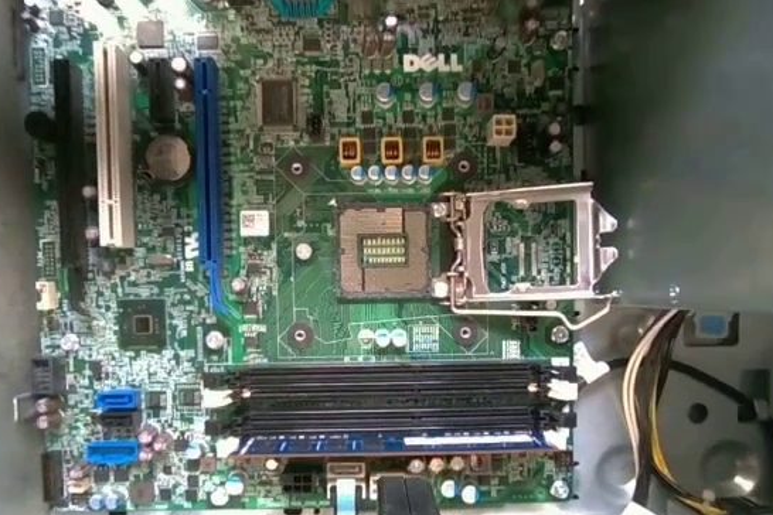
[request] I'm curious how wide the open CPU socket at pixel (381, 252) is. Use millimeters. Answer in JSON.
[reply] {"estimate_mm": 40}
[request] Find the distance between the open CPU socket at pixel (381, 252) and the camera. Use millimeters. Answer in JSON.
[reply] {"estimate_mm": 251}
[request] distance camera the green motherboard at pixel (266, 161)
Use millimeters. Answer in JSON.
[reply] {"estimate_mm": 249}
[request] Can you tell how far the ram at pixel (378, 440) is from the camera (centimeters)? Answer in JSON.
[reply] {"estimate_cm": 23.9}
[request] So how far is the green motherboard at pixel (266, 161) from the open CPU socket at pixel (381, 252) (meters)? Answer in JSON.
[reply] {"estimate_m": 0.065}
